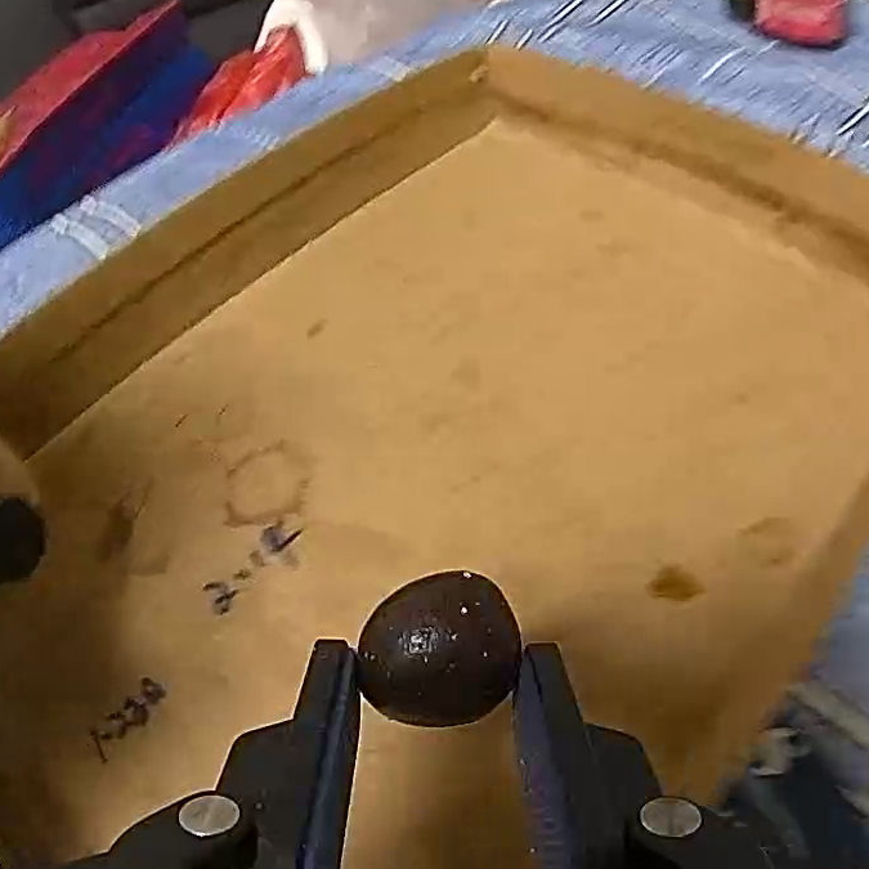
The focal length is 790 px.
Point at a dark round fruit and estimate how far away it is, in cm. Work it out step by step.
Location: (442, 648)
Opposite edges: (357, 648), (520, 648)
Apparent size = 520 - 357 = 163 px
Actual size ~ 2.5 cm
Distance = focal length * actual size / apparent size = 790 * 2.5 / 163 = 12.1 cm
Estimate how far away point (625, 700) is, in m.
0.16
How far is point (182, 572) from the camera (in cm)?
19.0
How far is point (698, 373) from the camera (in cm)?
21.3
